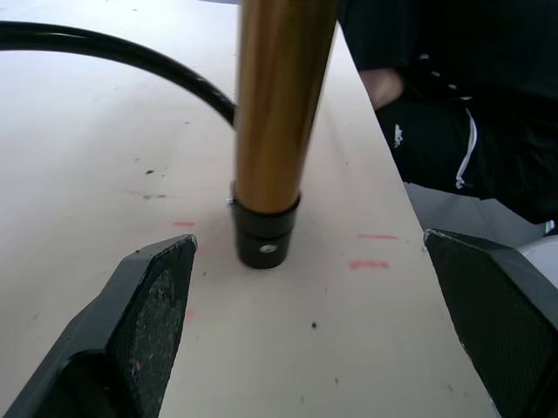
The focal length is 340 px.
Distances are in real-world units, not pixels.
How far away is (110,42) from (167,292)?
104 millimetres

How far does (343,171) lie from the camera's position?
0.683 ft

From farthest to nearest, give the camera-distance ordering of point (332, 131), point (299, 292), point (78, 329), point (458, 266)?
point (332, 131), point (299, 292), point (458, 266), point (78, 329)

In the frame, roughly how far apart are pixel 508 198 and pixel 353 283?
75.3 centimetres

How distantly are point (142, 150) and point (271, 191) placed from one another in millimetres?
121

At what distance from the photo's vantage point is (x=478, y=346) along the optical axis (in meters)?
0.076

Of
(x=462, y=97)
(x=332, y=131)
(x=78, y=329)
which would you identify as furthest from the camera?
(x=462, y=97)

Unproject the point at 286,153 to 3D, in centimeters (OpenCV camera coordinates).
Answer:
(0.2, -1.8, 11.0)

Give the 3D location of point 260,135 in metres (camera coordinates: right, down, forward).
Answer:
(-0.006, -0.023, 0.105)

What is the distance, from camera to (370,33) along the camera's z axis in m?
0.616

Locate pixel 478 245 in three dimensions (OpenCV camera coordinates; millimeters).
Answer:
(46, 8, 79)

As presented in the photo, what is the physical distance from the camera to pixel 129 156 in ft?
0.658

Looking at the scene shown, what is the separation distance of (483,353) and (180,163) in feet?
0.565

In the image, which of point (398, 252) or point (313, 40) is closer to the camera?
point (313, 40)

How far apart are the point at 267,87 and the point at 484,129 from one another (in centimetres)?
75.0

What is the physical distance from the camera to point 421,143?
2.296 feet

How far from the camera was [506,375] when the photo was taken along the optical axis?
0.067 meters

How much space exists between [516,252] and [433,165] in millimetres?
692

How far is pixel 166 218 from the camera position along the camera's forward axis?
6.51 inches

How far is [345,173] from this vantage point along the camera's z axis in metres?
0.207

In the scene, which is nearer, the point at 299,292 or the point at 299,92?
the point at 299,92

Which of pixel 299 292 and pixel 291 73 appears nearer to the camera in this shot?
pixel 291 73

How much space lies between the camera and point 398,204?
0.619ft
